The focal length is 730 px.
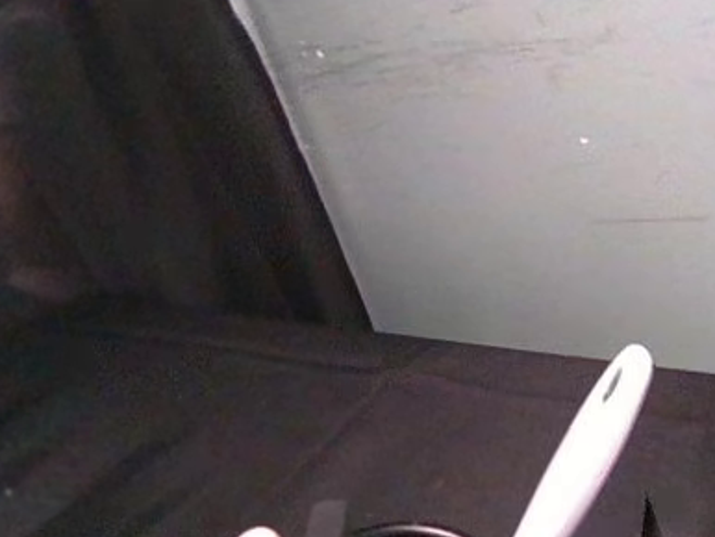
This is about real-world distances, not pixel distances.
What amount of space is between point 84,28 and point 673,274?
72.7 cm

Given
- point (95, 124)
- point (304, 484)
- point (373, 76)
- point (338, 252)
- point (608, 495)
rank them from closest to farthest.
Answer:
point (608, 495) < point (304, 484) < point (373, 76) < point (95, 124) < point (338, 252)

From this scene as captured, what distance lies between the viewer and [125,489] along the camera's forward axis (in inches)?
20.29

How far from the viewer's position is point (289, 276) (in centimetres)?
103.9

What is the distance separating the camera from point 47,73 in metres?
0.888

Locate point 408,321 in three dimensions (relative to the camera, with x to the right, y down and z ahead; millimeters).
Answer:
(75, 76, 1052)

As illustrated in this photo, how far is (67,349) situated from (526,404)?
0.552 metres

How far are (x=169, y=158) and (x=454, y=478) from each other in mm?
683

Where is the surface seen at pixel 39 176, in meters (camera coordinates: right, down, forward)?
(-0.376, -0.110, 0.916)

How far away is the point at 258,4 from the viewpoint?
3.049 ft

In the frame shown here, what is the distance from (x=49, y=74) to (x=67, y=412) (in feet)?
1.416

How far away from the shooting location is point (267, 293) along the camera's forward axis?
105.1cm

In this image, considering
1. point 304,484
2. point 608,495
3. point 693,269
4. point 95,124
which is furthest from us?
point 95,124

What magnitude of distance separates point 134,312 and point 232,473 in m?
0.397

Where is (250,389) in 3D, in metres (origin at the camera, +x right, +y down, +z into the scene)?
(-0.080, 0.093, 0.575)

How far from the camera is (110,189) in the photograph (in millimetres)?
950

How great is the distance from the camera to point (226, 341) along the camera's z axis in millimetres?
673

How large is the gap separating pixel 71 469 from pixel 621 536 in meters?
0.408

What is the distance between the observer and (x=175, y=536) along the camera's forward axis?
45.2cm

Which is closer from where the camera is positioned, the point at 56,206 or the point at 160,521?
the point at 160,521

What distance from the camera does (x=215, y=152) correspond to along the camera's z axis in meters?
0.981

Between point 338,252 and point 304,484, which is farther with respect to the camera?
point 338,252

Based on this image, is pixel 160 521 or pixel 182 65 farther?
pixel 182 65
